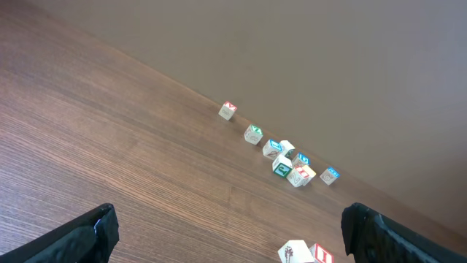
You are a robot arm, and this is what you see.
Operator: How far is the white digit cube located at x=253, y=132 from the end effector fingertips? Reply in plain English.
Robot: roughly 44.5 centimeters
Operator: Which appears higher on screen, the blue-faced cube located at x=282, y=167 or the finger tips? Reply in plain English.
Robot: In the picture, the blue-faced cube located at x=282, y=167 appears higher than the finger tips.
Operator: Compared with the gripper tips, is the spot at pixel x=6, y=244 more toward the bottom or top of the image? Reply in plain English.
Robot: The spot at pixel x=6, y=244 is closer to the bottom edge than the gripper tips.
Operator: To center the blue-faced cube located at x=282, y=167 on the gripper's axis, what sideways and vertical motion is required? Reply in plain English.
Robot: The sideways and vertical offset from the gripper's axis to the blue-faced cube located at x=282, y=167 is 9.8 centimeters right and 20.8 centimeters down.
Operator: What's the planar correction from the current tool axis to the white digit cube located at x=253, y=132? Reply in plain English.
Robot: To center the white digit cube located at x=253, y=132 on the tool axis, the gripper moves 4.2 centimeters right and 16.5 centimeters down.
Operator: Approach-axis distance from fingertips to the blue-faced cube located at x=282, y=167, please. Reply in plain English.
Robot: 33.6 centimeters forward.
